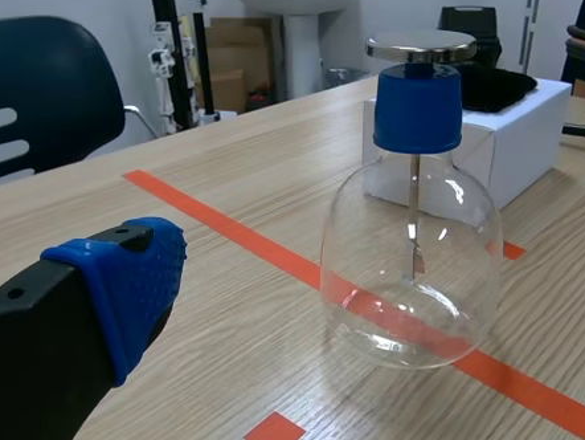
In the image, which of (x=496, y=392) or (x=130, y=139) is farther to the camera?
(x=130, y=139)

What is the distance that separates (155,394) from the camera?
255mm

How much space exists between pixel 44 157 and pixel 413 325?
0.879 meters

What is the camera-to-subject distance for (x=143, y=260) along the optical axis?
100 millimetres

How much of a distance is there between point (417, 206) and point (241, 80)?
2.242 metres

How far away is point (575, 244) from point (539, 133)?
104mm

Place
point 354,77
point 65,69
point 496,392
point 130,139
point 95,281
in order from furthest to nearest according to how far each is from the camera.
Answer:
point 354,77, point 130,139, point 65,69, point 496,392, point 95,281

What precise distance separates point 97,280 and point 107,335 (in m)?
0.011

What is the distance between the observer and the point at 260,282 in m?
0.335

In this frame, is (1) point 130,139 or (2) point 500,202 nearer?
(2) point 500,202

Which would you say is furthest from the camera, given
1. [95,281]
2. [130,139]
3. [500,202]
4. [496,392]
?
[130,139]

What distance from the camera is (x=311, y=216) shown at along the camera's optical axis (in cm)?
41.2

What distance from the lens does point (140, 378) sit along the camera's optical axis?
266mm

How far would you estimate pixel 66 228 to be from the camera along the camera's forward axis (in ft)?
1.352

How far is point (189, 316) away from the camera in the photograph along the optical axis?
1.011ft

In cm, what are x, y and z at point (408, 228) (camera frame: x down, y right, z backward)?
(0.4, 5.1, -22.7)

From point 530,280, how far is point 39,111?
0.856 meters

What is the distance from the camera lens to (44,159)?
3.123ft

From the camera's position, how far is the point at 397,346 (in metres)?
0.237

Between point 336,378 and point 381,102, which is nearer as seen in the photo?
point 381,102

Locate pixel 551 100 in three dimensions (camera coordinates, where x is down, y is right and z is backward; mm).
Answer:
(-98, 210, -409)

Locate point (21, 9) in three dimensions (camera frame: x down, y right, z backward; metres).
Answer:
(-0.670, -0.861, -1.775)

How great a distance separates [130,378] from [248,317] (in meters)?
0.072
